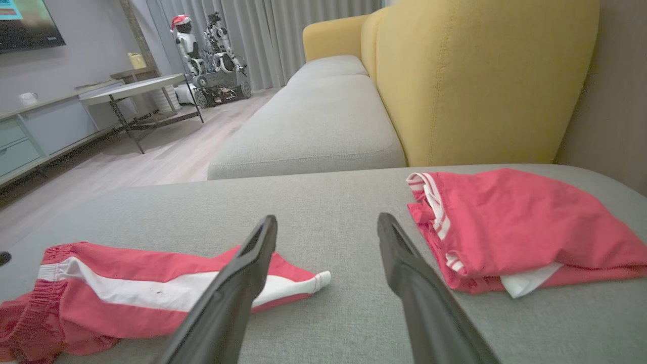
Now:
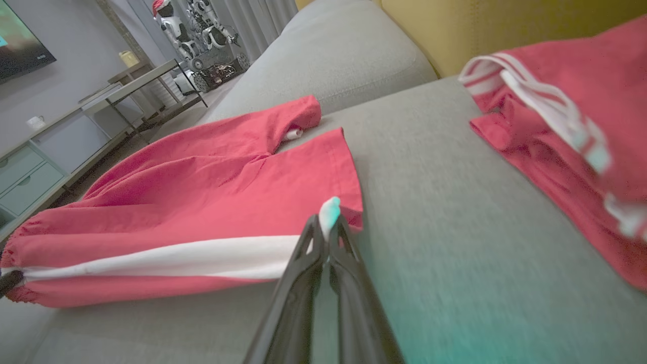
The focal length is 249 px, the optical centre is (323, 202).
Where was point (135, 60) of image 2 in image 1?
[143, 64]
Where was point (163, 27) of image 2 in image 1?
[177, 41]
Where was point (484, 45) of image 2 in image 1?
[435, 148]
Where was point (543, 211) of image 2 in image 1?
[426, 255]
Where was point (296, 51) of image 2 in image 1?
[304, 109]
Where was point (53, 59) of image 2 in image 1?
[63, 43]
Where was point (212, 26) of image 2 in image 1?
[224, 52]
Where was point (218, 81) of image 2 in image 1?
[218, 101]
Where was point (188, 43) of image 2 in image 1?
[197, 60]
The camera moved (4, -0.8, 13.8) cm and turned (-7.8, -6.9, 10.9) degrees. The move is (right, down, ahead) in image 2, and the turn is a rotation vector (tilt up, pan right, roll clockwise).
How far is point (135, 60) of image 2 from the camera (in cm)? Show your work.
In image 1: (143, 64)
Lens distortion: too large to triangulate
Estimated depth ≈ 250.8 cm
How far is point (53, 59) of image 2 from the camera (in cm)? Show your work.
In image 1: (63, 43)
Lens distortion: too large to triangulate
Estimated depth ≈ 199.7 cm
